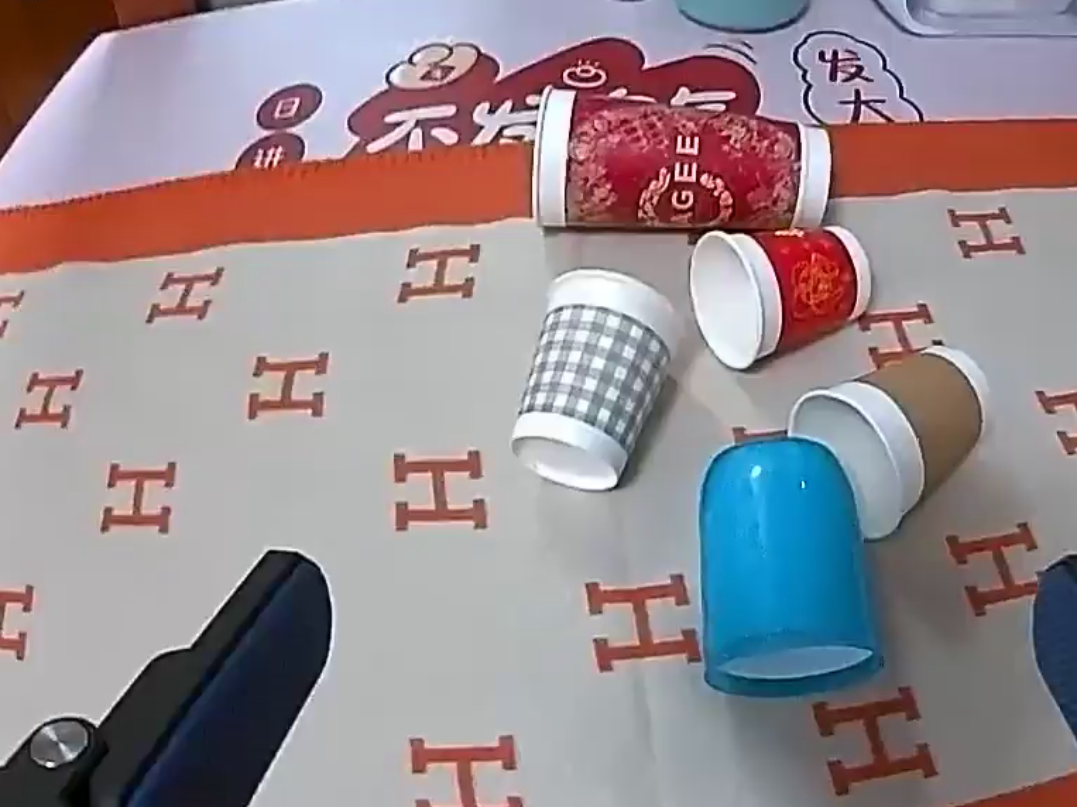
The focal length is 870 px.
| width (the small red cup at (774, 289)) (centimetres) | 6.0 |
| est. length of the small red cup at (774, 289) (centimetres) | 9.5 |
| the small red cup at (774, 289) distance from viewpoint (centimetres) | 42.3 |
